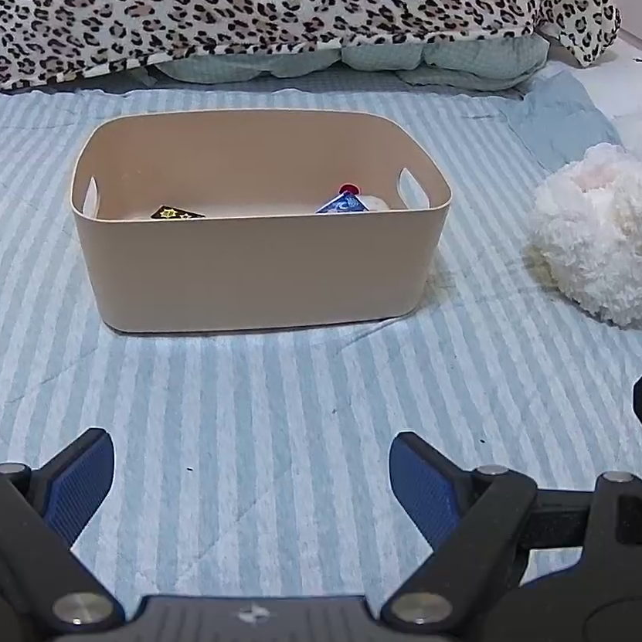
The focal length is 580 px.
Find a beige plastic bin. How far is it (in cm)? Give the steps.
Pixel: (263, 263)
Edge pixels: (77, 226), (447, 211)
Apparent size = √((447 - 77)² + (226 - 211)²) = 370 px
Real size ≈ 27.4 cm
Depth = focal length × real size / apparent size = 580 × 27.4 / 370 = 43.0 cm
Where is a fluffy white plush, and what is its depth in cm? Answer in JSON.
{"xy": [606, 231], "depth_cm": 46.1}
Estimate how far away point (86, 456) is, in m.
0.12
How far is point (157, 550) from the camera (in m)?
0.33
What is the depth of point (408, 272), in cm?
45.2
